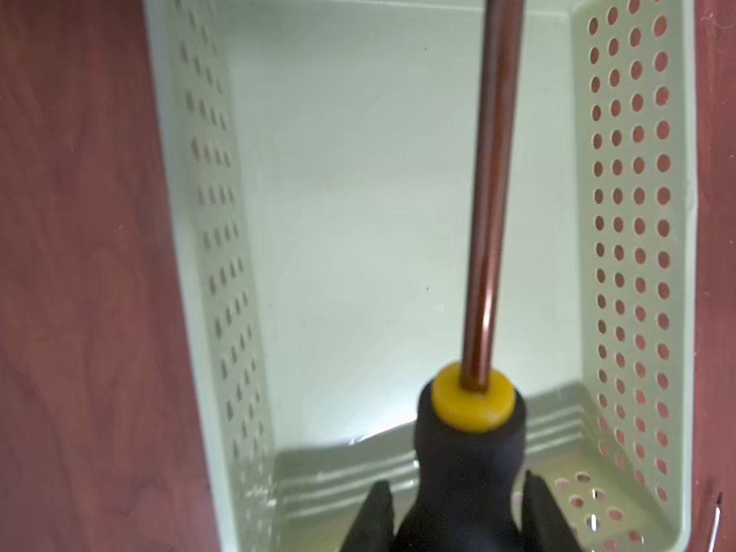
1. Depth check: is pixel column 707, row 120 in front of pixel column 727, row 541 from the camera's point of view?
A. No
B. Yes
B. Yes
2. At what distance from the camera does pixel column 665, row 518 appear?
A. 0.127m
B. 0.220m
B. 0.220m
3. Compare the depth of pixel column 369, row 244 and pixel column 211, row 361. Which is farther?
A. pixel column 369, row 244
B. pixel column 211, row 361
A. pixel column 369, row 244
